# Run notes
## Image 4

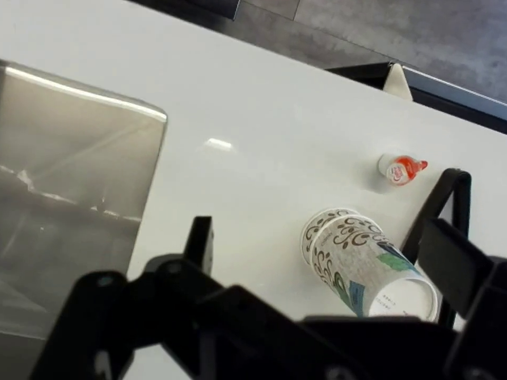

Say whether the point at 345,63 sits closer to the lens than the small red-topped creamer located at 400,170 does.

Nope

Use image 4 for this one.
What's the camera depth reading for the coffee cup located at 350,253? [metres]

0.361

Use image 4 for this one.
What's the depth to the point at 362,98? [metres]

0.417

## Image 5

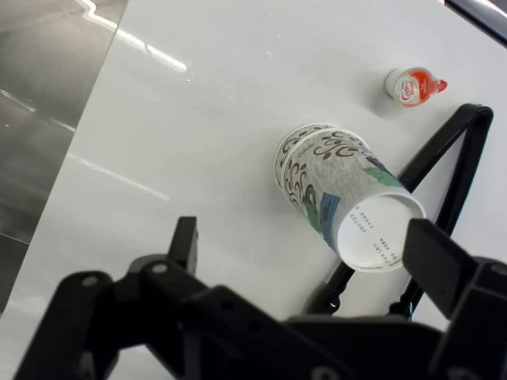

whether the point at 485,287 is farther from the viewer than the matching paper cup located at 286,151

Nope

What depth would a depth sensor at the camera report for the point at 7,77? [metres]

0.476

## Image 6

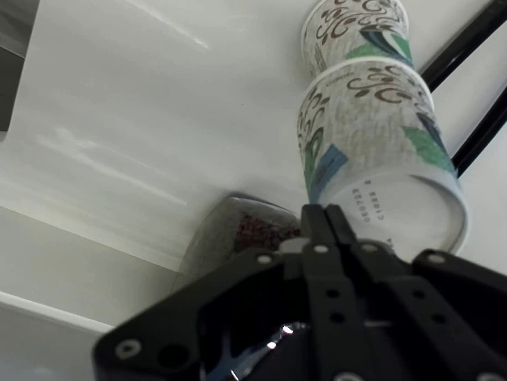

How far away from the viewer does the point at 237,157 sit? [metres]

0.423

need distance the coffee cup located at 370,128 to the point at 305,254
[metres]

0.087

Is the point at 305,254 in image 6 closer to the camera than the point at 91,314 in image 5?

Nope

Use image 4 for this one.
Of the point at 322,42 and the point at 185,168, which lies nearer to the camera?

point at 185,168

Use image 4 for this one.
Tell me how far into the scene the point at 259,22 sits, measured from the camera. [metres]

1.188

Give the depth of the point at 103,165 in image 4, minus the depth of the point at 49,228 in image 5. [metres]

0.178

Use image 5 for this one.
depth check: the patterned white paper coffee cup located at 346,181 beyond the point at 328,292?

Nope

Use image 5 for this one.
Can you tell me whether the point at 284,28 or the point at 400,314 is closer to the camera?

point at 284,28

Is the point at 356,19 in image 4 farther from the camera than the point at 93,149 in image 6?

Yep

